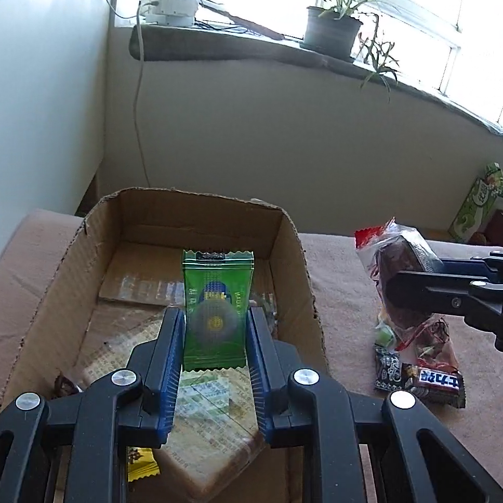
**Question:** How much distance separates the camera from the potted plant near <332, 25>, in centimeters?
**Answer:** 58.9 cm

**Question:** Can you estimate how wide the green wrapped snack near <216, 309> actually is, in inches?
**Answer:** 0.9 in

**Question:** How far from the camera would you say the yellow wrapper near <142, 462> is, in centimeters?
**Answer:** 12.0 cm

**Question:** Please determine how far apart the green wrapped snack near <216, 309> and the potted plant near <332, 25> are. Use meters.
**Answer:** 0.751 m

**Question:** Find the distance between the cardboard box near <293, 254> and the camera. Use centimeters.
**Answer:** 25.4 cm

